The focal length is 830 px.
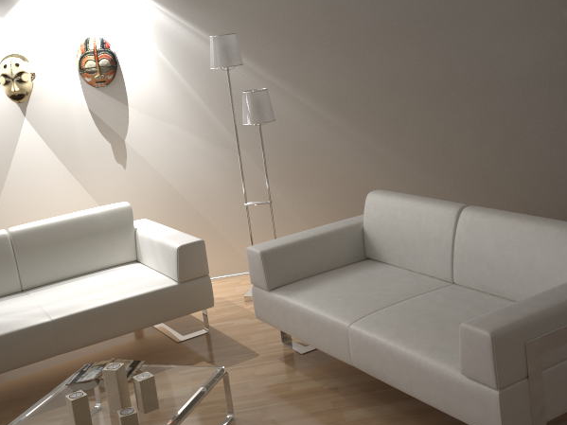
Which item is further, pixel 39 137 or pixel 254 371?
pixel 39 137

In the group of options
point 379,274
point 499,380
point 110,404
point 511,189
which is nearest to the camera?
point 499,380

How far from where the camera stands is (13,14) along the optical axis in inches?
210

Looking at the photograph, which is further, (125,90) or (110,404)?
(125,90)

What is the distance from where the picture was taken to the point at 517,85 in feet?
18.9

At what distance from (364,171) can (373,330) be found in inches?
95.2

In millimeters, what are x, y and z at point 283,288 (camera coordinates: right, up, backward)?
(0, -373, -4194)

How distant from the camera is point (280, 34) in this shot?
5.52 metres

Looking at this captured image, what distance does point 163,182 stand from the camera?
566 centimetres

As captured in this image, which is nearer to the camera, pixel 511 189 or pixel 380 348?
pixel 380 348

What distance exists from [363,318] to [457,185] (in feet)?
8.17

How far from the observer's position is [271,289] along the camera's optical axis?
13.8 ft

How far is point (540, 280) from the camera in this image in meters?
3.41

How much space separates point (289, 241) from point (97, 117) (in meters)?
1.94

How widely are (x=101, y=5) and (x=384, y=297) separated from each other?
2.87 meters

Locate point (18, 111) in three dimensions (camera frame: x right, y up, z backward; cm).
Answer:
(-176, 67, -546)

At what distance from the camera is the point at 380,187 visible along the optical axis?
582 centimetres

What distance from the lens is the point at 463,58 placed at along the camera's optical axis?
5.68 meters

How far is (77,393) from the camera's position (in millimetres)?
3280

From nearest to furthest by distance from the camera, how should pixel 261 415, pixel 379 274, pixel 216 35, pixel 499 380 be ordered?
1. pixel 499 380
2. pixel 261 415
3. pixel 379 274
4. pixel 216 35

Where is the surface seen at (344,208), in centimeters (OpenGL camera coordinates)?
(42, 3, -582)

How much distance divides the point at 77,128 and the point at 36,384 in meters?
1.82

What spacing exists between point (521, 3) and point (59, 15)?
10.3 ft
